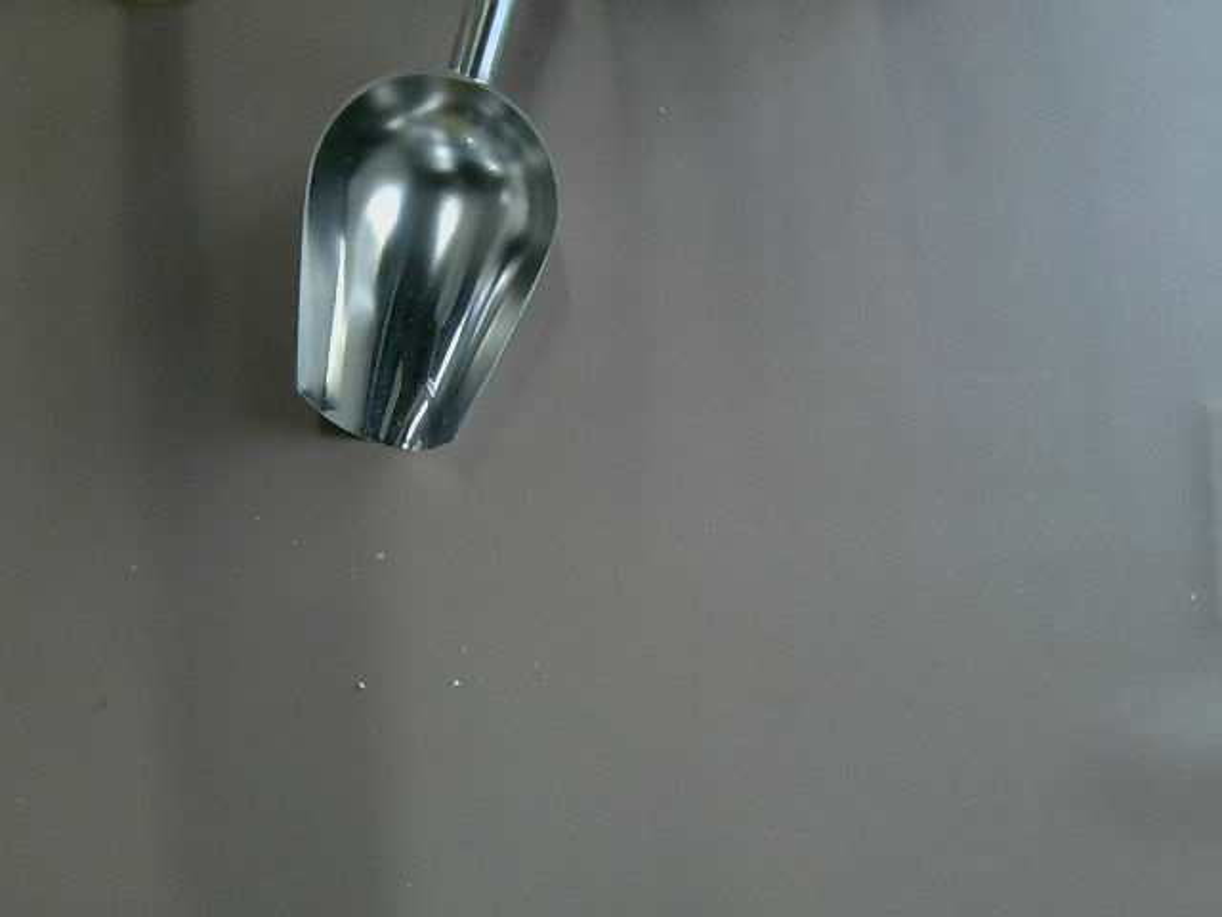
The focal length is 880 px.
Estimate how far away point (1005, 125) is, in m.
0.400
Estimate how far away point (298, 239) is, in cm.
37.8
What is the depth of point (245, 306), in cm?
37.6
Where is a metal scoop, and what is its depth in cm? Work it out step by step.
Location: (424, 258)
Edge pixels: (414, 450), (440, 73)
Span in pixels = sqrt((440 - 414)^2 + (450 - 73)^2) = 378 px
Actual span ≈ 14.6 cm
Distance from the camera = focal length * actual span / span in pixels = 880 * 14.6 / 378 = 34.0 cm
